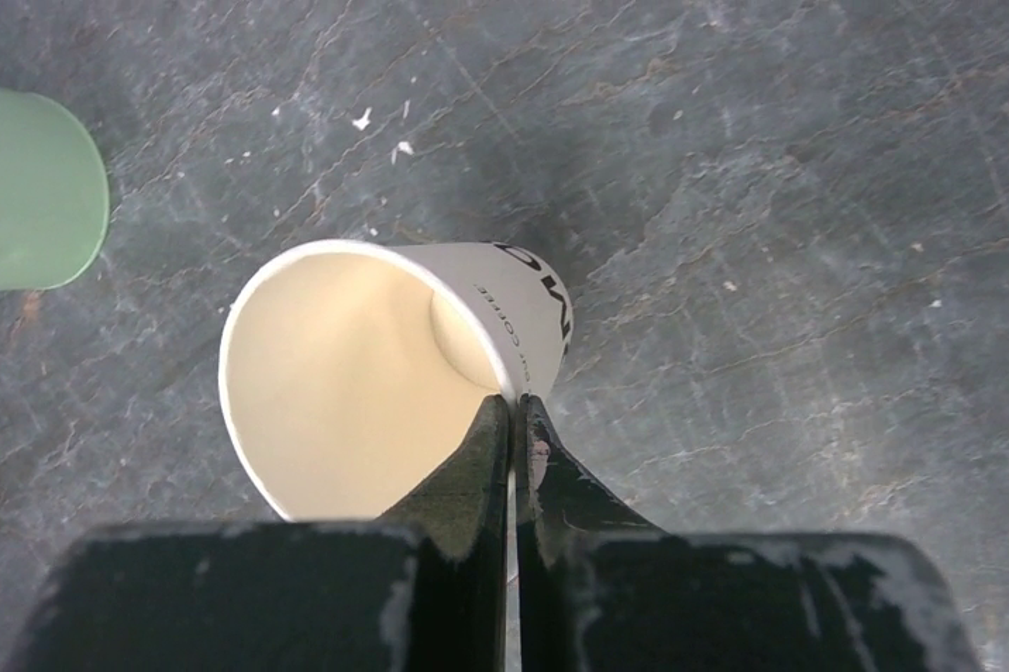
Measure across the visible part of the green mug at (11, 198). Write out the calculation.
Real size ≈ 9.8 cm
Edges: (11, 90), (11, 289)
Size in pixels = 289 - 90 = 199 px
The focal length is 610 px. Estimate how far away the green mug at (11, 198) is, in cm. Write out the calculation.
Distance = focal length · real size / size in pixels = 610 · 9.8 / 199 = 30.0 cm
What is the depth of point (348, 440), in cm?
18.4
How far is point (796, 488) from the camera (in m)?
0.265
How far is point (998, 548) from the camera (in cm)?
25.0
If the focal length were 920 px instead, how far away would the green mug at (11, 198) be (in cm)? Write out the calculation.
Distance = focal length · real size / size in pixels = 920 · 9.8 / 199 = 45.3 cm
